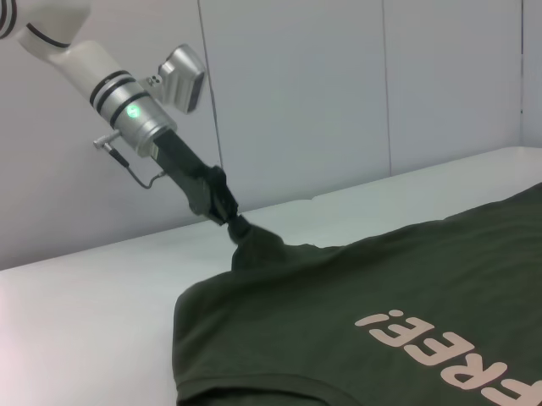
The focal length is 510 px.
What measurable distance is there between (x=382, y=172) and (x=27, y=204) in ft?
2.295

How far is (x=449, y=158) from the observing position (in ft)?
3.937

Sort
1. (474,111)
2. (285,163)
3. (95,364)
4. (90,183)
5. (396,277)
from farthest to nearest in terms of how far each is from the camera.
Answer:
1. (474,111)
2. (285,163)
3. (90,183)
4. (396,277)
5. (95,364)

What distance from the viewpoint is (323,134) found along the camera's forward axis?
104.4cm

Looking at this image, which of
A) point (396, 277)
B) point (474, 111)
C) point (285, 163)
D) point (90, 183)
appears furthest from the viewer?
point (474, 111)

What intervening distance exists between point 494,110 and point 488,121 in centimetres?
3.1

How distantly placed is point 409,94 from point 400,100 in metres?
0.027

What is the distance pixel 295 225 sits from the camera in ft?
2.755

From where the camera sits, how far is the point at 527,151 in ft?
3.917

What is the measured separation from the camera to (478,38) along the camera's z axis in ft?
3.850

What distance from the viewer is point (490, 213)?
30.20 inches

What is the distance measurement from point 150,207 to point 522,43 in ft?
3.120

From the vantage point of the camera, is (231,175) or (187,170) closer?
(187,170)

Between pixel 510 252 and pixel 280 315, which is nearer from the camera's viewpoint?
pixel 280 315

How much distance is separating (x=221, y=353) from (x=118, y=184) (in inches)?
20.08

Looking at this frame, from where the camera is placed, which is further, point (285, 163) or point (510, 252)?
point (285, 163)

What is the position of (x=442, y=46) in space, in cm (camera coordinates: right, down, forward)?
(36.4, -34.7, 113.3)

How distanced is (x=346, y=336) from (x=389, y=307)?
6.9 centimetres

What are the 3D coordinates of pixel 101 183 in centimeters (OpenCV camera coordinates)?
(-29.5, -3.5, 87.2)

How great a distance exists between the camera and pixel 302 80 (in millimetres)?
1002

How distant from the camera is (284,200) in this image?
1030mm

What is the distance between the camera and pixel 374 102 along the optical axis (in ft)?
3.555

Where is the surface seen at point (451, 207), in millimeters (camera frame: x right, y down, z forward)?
(283, 6, 830)
